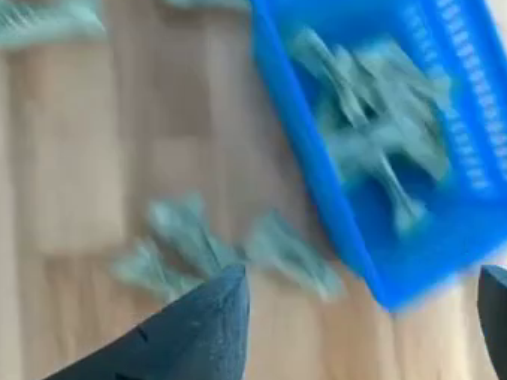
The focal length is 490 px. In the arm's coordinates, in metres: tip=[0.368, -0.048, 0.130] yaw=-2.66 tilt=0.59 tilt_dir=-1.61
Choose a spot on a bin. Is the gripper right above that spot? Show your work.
Bin: at (400, 109)
Going straight down, the gripper lands at: (256, 276)
Gap right in the image: about 0.065 m
Gap up in the image: about 0.084 m
Image right, in the arm's axes = (cos(yaw), sin(yaw)) = (cos(-2.66), sin(-2.66)) = (-0.886, -0.463)
Image up, in the arm's axes = (-sin(yaw), cos(yaw)) = (0.463, -0.886)
Move = gap right * image right + gap up * image up = 0.065 * (-0.886, -0.463) + 0.084 * (0.463, -0.886) = (-0.019, -0.105) m
New position = tip + move = (0.368, -0.048) + (-0.019, -0.105) = (0.349, -0.153) m
Distance to move = sqrt((-0.019)^2 + (-0.105)^2) = 0.107 m
Lined up (within 0.02 m)? 0.107 >= 0.02, so no
